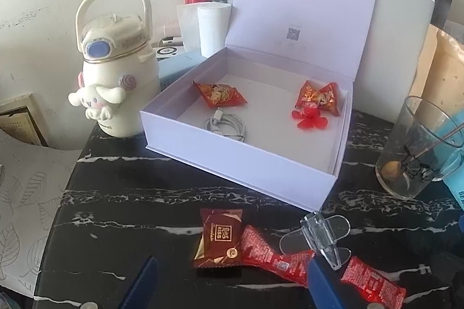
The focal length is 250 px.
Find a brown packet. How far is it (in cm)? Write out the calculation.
Location: (218, 249)
Edges: (201, 238), (240, 239)
Size in the image = √((240 - 201)² + (239 - 238)²) = 39 px
Physical size ≈ 3.5 cm
Depth = focal length × physical size / size in the image = 250 × 3.5 / 39 = 22.4 cm
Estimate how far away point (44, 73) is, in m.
0.541
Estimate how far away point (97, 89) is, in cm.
22.8
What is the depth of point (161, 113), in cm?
29.6
